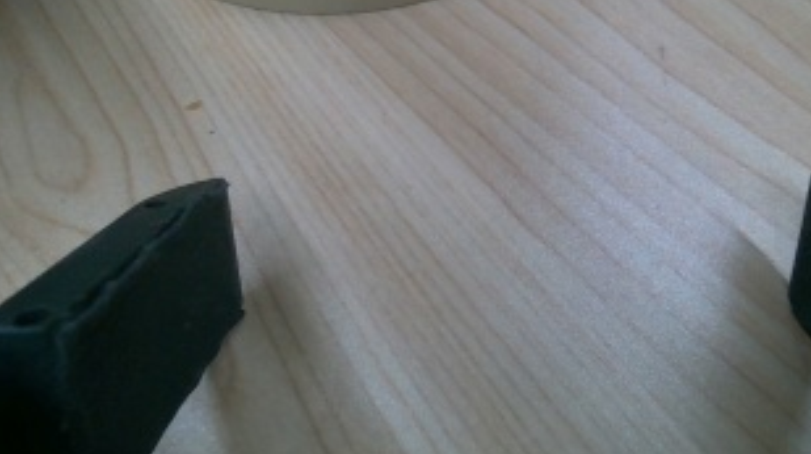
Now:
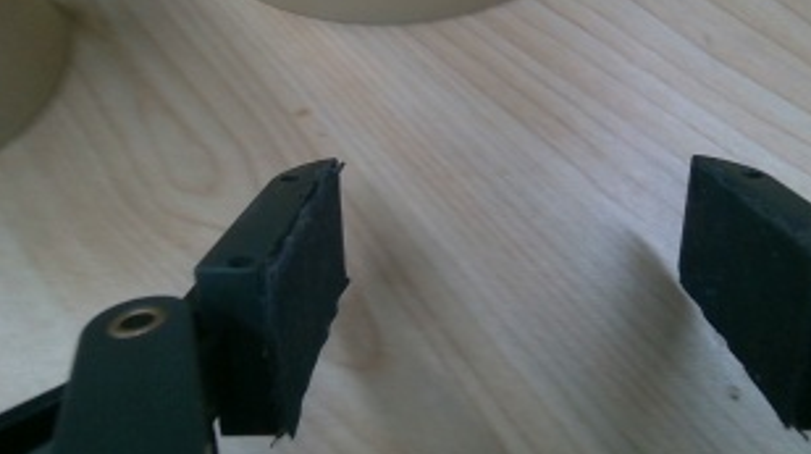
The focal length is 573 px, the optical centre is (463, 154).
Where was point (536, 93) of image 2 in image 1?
[458, 100]
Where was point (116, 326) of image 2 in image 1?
on the gripper
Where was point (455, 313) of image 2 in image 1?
[327, 348]
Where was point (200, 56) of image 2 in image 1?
[95, 36]
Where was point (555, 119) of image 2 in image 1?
[475, 131]
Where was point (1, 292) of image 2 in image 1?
out of view
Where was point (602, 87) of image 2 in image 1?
[534, 98]
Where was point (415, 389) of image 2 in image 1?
[267, 436]
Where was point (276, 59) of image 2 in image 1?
[177, 44]
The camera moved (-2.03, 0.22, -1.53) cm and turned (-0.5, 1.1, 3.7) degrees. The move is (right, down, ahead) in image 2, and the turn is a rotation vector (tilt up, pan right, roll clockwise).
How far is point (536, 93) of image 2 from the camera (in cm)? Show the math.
Same point in image 1: (458, 100)
Lens distortion: small
With the camera's turn undone = (458, 100) rotated by (0.5, -1.1, -3.7) degrees = (443, 96)
Disparity in x = 443 - 536 = -93 px
Pixels from centre = 443 - 463 = -20 px
Depth = (focal length * move right - pixels from centre * move ahead) / disparity = (573 * (-2.03) - (-20) * (-1.53)) / (-93) = (-1163.19 - 30.6) / (-93) = -1193.79 / (-93) = 12.8 cm
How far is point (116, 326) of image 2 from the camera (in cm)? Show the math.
Same point in image 1: it moves with the camera, so can't triangulate
Depth ≈ 5.7 cm
